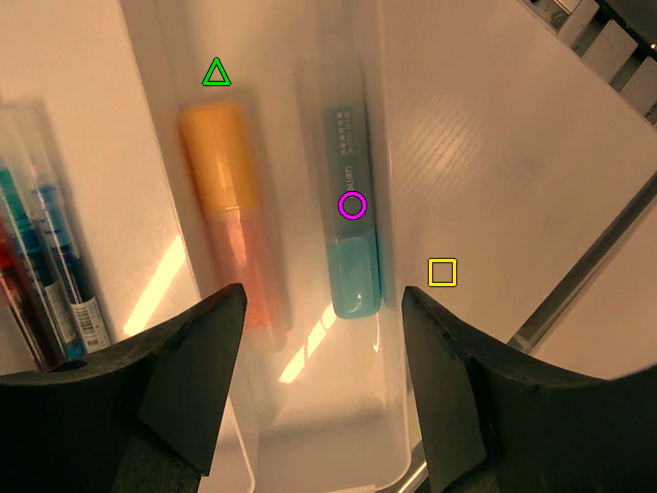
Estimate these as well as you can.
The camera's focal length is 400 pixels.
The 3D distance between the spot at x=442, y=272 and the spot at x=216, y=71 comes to 14.1 centimeters.
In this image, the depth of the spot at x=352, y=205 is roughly 18.6 centimeters.
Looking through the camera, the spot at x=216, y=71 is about 16.2 centimeters away.
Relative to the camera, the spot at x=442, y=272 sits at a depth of 20.8 centimeters.
